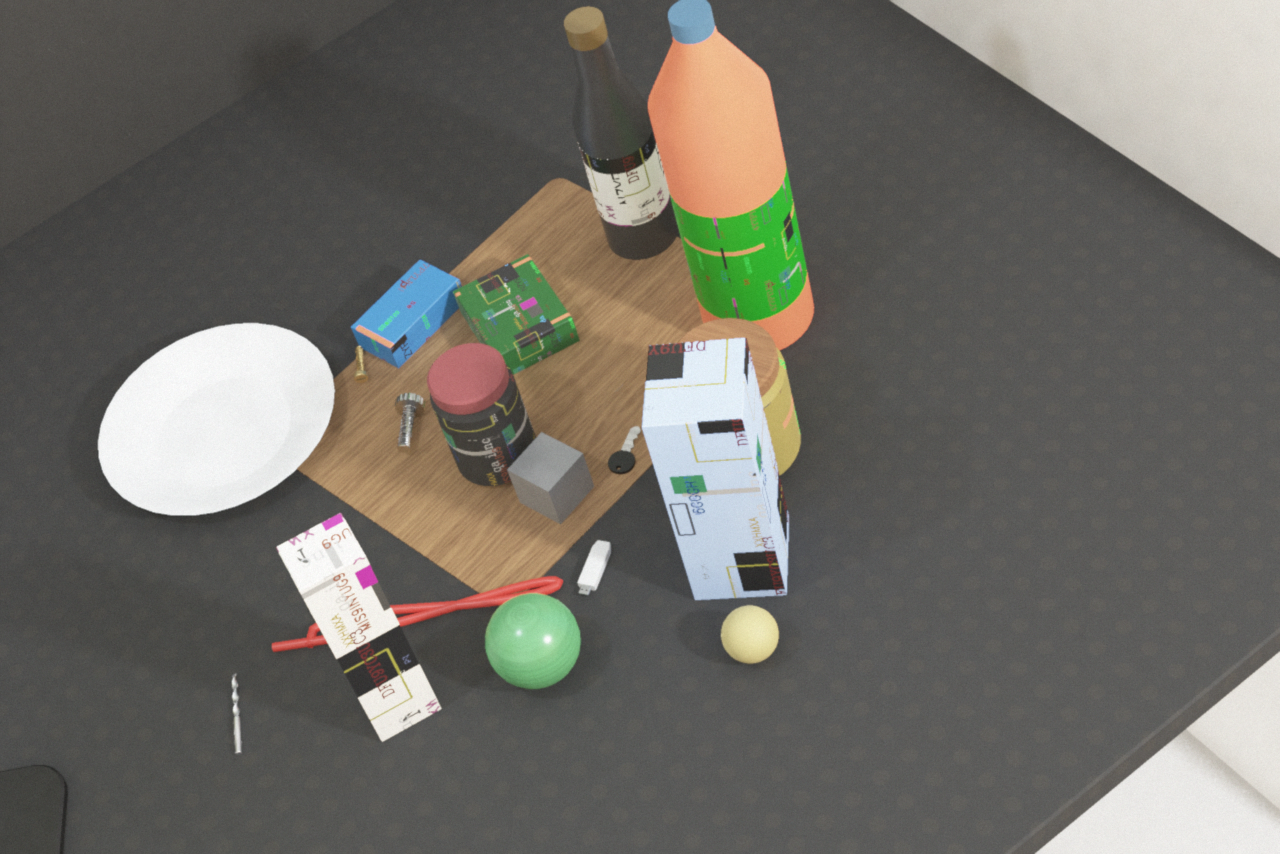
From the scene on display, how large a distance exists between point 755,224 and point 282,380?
1.406 ft

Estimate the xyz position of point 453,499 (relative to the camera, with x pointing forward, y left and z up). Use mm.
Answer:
(1675, 142, -55)

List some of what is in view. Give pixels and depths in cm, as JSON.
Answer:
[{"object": "box", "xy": [717, 467], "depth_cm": 145.0}]

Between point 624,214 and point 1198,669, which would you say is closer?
point 1198,669

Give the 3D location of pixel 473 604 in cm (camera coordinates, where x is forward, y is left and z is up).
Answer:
(160.3, 12.1, -13.0)

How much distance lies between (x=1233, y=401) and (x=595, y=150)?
20.34 inches

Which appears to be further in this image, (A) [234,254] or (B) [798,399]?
(A) [234,254]

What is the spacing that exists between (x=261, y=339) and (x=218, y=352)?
1.51 inches

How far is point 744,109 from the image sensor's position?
1528 millimetres

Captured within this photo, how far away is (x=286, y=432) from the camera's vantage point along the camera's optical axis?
68.75 inches

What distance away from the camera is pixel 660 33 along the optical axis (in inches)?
77.53

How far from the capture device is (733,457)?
1.441 metres

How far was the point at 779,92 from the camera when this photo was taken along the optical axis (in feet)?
6.203

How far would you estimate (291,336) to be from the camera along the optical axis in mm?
1786

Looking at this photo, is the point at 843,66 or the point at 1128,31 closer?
the point at 1128,31

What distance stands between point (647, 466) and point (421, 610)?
20.2 centimetres

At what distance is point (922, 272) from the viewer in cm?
172.9

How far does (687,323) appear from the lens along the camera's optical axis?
1742mm
